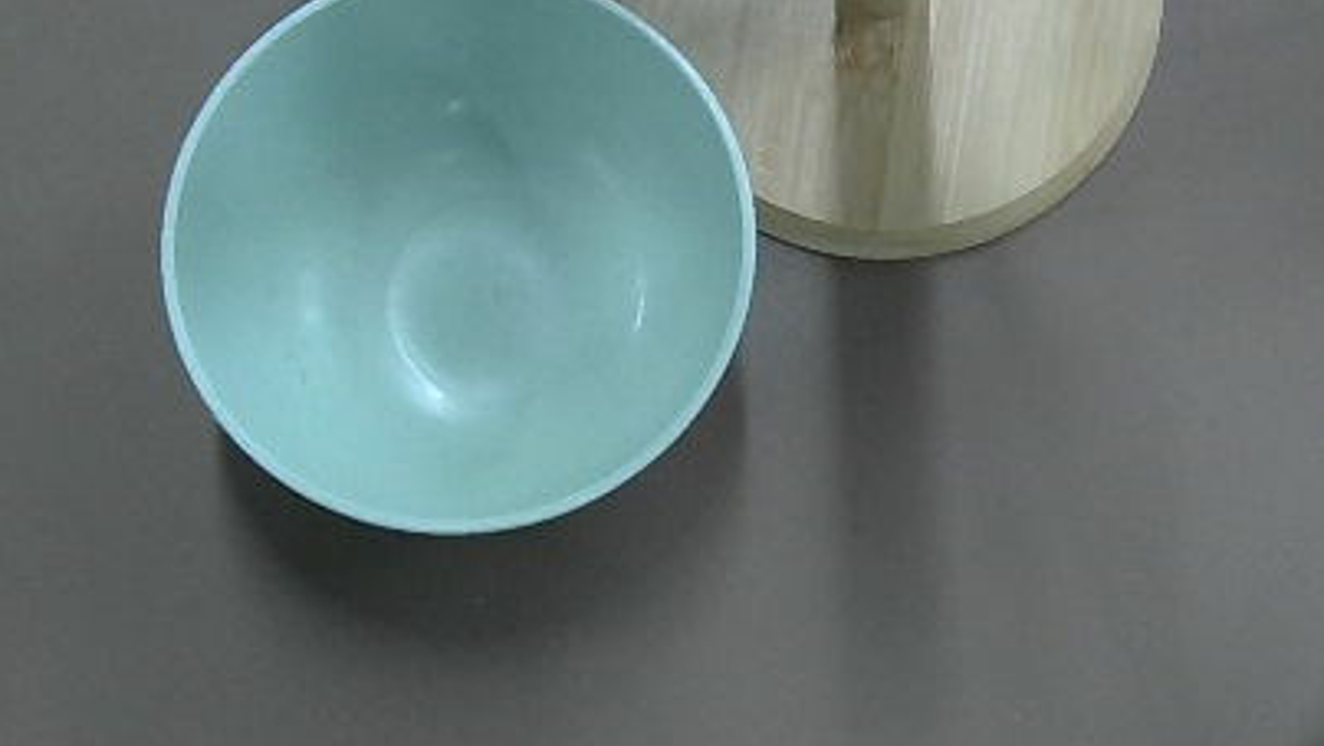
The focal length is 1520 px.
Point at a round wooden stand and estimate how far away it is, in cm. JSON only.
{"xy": [928, 136], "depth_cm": 40.1}
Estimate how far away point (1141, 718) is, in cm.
39.1
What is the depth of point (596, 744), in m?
0.387
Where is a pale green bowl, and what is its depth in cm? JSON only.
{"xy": [458, 215], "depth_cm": 39.7}
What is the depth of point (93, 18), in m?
0.414
